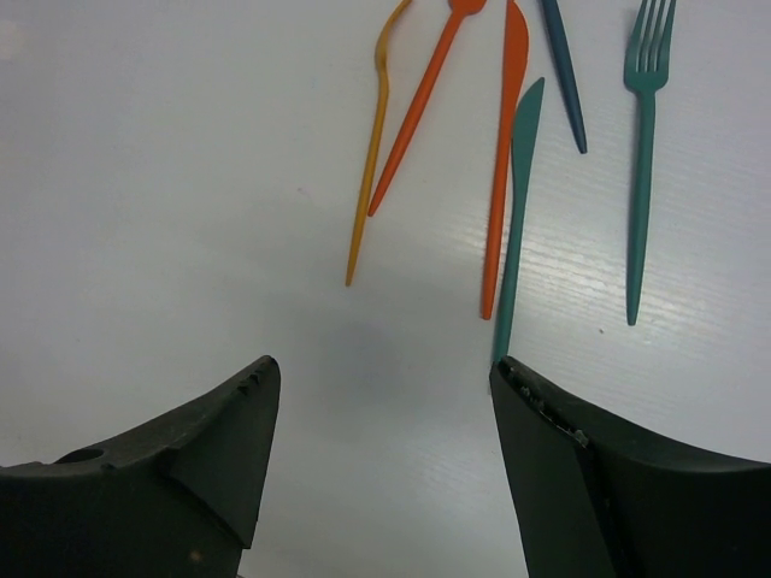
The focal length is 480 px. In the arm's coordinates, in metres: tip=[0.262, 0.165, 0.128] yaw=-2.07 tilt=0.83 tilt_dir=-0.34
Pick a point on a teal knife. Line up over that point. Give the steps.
Teal knife: pixel (528, 111)
Where the gripper would land: (427, 325)
Offset right in the picture ~ 0.060 m
Offset up in the picture ~ 0.125 m
Picture right, in the arm's axes = (cos(yaw), sin(yaw)) = (cos(-2.07), sin(-2.07)) = (-0.479, -0.878)
Picture up, in the arm's axes = (-sin(yaw), cos(yaw)) = (0.878, -0.479)
Move = offset right * picture right + offset up * picture up = 0.060 * (-0.479, -0.878) + 0.125 * (0.878, -0.479) = (0.081, -0.113) m
Goal = tip + move = (0.262, 0.165) + (0.081, -0.113) = (0.343, 0.052) m
Length of the move = sqrt(0.081**2 + (-0.113)**2) = 0.139 m
Lined up already (within 0.02 m)? 0.139 >= 0.02, so no
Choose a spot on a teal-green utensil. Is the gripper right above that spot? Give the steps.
Teal-green utensil: pixel (646, 65)
Where the gripper would land: (427, 325)
Offset right in the picture ~ 0.124 m
Offset up in the picture ~ 0.146 m
Picture right, in the arm's axes = (cos(yaw), sin(yaw)) = (cos(-2.07), sin(-2.07)) = (-0.479, -0.878)
Picture up, in the arm's axes = (-sin(yaw), cos(yaw)) = (0.878, -0.479)
Move = offset right * picture right + offset up * picture up = 0.124 * (-0.479, -0.878) + 0.146 * (0.878, -0.479) = (0.069, -0.179) m
Goal = tip + move = (0.262, 0.165) + (0.069, -0.179) = (0.331, -0.014) m
Length of the move = sqrt(0.069**2 + (-0.179)**2) = 0.192 m
Lined up (within 0.02 m)? 0.192 >= 0.02, so no
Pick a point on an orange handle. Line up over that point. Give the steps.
Orange handle: pixel (413, 114)
Where the gripper would land: (427, 325)
Offset right in the picture ~ -0.007 m
Offset up in the picture ~ 0.126 m
Picture right, in the arm's axes = (cos(yaw), sin(yaw)) = (cos(-2.07), sin(-2.07)) = (-0.479, -0.878)
Picture up, in the arm's axes = (-sin(yaw), cos(yaw)) = (0.878, -0.479)
Move = offset right * picture right + offset up * picture up = -0.007 * (-0.479, -0.878) + 0.126 * (0.878, -0.479) = (0.114, -0.054) m
Goal = tip + move = (0.262, 0.165) + (0.114, -0.054) = (0.376, 0.111) m
Length of the move = sqrt(0.114**2 + (-0.054)**2) = 0.126 m
Lined up already (within 0.02 m)? 0.126 >= 0.02, so no
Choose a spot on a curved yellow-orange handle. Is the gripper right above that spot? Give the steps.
Curved yellow-orange handle: pixel (381, 51)
Where the gripper would land: (427, 325)
Offset right in the picture ~ -0.026 m
Offset up in the picture ~ 0.165 m
Picture right, in the arm's axes = (cos(yaw), sin(yaw)) = (cos(-2.07), sin(-2.07)) = (-0.479, -0.878)
Picture up, in the arm's axes = (-sin(yaw), cos(yaw)) = (0.878, -0.479)
Move = offset right * picture right + offset up * picture up = -0.026 * (-0.479, -0.878) + 0.165 * (0.878, -0.479) = (0.157, -0.056) m
Goal = tip + move = (0.262, 0.165) + (0.157, -0.056) = (0.419, 0.109) m
Length of the move = sqrt(0.157**2 + (-0.056)**2) = 0.167 m
Lined up (within 0.02 m)? 0.167 >= 0.02, so no
